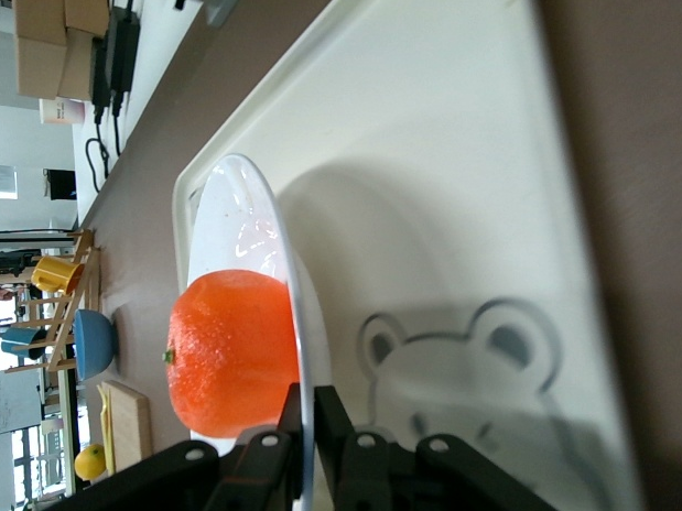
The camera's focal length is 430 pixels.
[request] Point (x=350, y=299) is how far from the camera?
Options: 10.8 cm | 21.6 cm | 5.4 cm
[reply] 21.6 cm
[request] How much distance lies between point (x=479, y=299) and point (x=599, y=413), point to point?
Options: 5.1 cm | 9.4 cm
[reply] 5.1 cm
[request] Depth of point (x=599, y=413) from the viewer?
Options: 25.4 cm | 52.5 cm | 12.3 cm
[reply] 12.3 cm
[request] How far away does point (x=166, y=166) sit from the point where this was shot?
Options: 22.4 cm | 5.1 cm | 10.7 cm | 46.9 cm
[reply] 46.9 cm
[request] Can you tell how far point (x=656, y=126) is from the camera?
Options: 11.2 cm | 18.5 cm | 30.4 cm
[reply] 11.2 cm
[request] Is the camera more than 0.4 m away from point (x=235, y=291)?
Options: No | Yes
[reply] No
